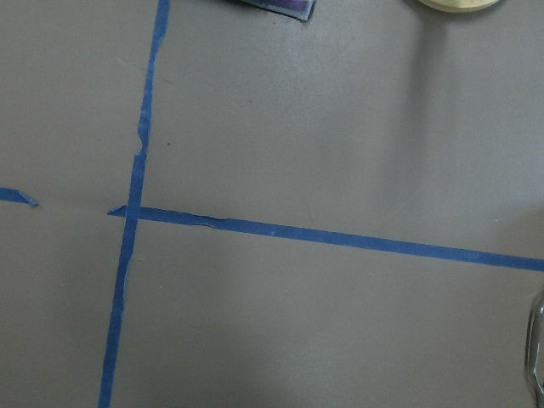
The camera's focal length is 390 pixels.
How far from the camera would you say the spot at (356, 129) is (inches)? Approximately 12.7 inches
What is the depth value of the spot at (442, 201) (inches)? Approximately 12.8 inches
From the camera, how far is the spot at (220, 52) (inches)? Approximately 12.5 inches
